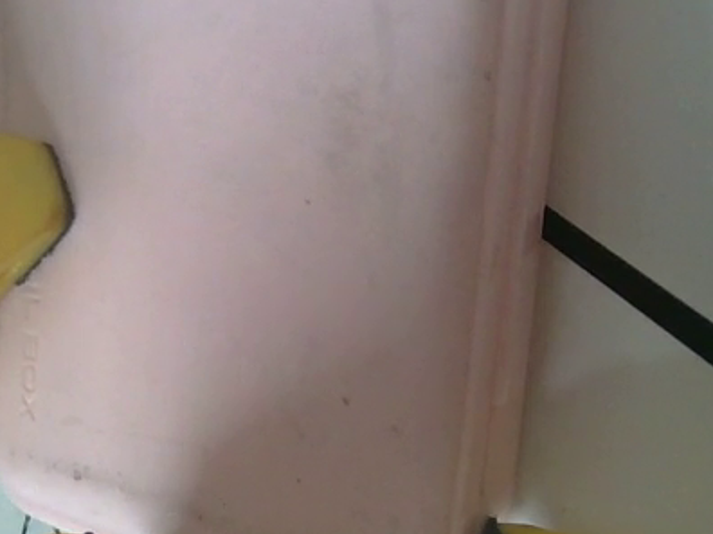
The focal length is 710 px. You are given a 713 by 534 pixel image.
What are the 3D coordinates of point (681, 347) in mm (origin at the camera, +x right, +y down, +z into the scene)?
(38, 10, 88)

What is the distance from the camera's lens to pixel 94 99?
0.346ft

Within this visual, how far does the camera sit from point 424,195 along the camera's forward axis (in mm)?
84

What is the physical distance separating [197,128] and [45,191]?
27mm

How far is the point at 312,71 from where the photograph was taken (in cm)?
8.9

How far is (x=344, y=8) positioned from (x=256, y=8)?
0.042 feet

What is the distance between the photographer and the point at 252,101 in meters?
0.093

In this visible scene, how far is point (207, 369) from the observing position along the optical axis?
9.7 centimetres

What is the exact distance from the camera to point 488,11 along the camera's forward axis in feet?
0.267

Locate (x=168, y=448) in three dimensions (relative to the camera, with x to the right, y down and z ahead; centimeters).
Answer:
(-2.7, 2.6, 10.0)

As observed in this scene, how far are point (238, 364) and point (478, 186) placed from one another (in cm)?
3.9

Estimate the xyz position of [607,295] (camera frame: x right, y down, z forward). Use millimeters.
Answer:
(32, 4, 95)

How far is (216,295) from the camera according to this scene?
0.096 m

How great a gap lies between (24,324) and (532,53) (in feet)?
0.291

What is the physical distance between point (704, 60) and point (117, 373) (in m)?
0.087

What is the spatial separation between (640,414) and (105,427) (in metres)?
0.075

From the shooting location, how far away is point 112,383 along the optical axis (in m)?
0.105

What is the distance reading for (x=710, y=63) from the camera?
8.7 cm
